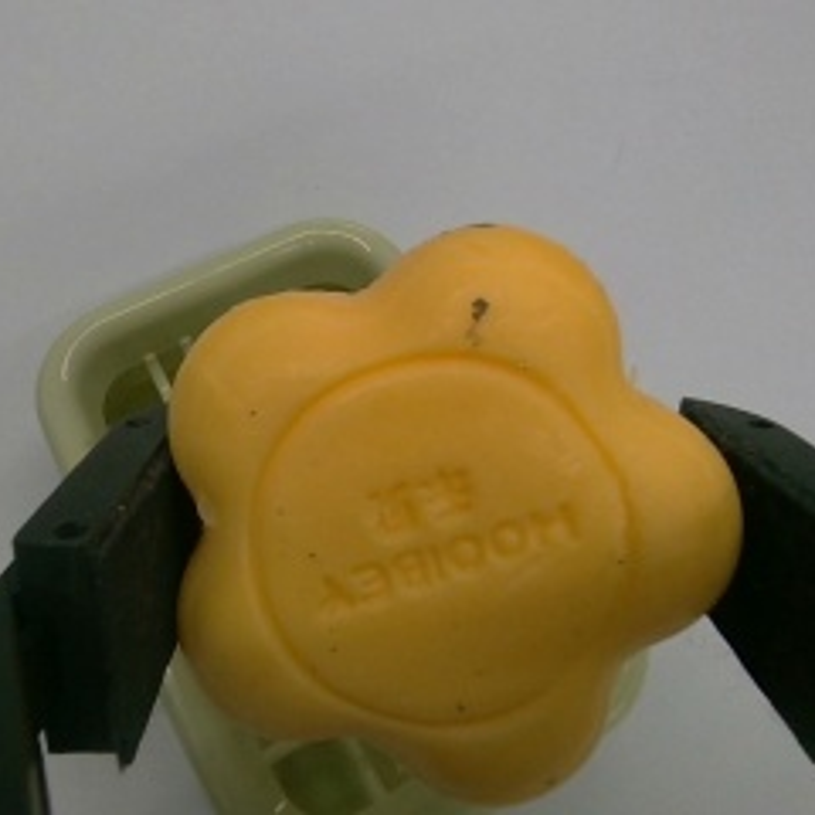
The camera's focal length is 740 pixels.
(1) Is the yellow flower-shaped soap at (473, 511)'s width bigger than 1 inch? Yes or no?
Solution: Yes.
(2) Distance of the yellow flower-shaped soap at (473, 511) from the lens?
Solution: Around 68 millimeters.
